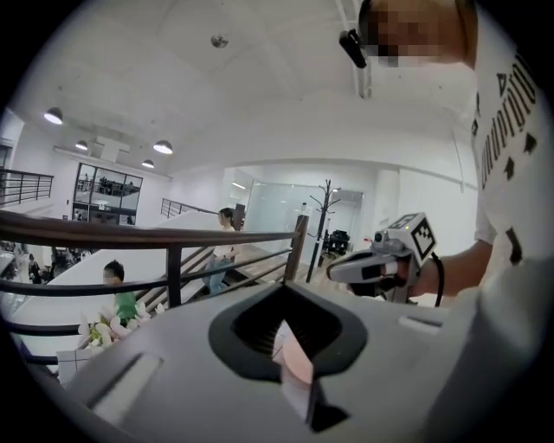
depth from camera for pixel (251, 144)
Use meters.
Looks like 2.420 meters.
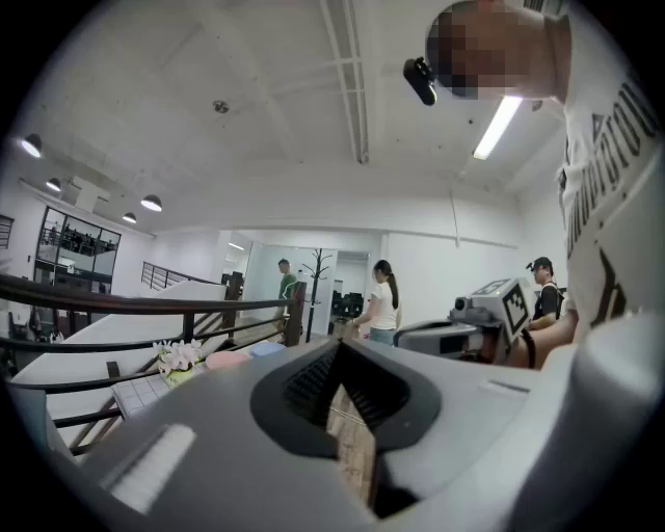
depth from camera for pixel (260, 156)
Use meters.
Looks like 2.700 meters.
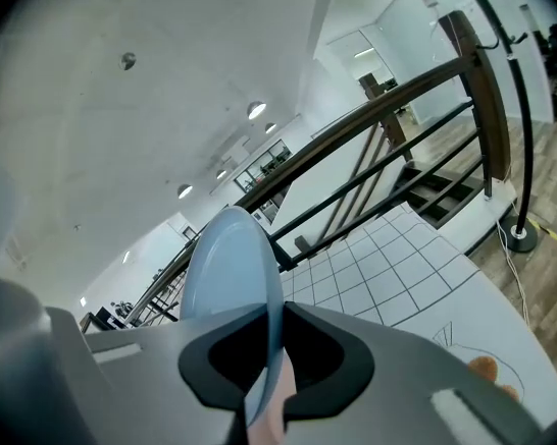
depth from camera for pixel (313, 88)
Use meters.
Looks like 2.957 meters.
